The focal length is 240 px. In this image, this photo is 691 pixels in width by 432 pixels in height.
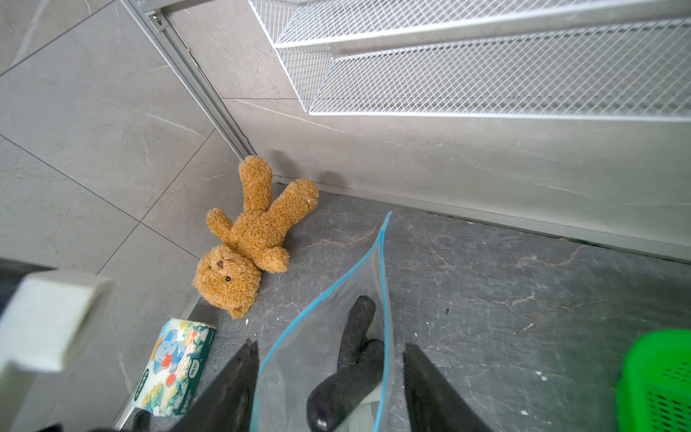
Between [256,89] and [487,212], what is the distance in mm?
516

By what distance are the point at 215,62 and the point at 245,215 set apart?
291mm

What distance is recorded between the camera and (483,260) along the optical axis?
428 millimetres

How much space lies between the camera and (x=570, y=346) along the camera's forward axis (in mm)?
340

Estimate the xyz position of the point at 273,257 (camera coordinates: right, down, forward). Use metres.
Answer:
(-0.119, 0.077, 0.483)

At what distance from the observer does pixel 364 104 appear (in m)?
0.28

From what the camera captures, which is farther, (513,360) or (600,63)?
(513,360)

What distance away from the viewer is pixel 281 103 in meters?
0.49

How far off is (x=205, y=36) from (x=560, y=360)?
29.38 inches

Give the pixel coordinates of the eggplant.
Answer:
(359, 325)

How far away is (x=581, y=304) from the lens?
361 millimetres

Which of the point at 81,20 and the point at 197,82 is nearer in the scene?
the point at 81,20

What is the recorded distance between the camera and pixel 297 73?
287 millimetres

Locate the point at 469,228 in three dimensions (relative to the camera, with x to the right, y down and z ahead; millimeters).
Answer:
(263, 21, 466)

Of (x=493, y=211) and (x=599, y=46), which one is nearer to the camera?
(x=599, y=46)

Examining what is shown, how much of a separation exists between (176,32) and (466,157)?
57.9 cm

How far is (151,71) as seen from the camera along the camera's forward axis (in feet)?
1.52

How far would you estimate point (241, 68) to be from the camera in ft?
1.53
